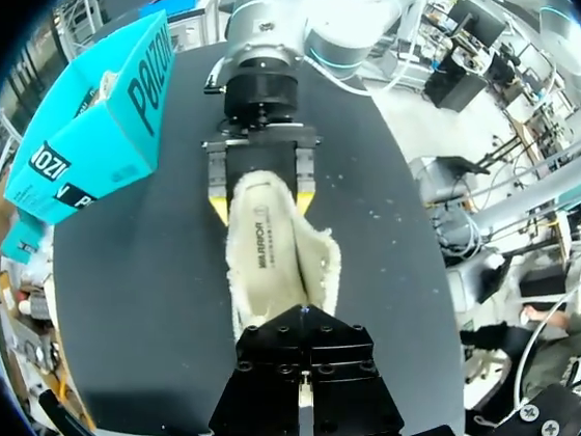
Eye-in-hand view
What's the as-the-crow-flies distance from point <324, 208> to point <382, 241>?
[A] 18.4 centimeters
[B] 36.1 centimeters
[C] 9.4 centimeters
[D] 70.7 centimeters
C
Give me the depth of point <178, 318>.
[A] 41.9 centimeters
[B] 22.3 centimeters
B
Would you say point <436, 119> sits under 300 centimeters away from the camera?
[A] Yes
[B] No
A
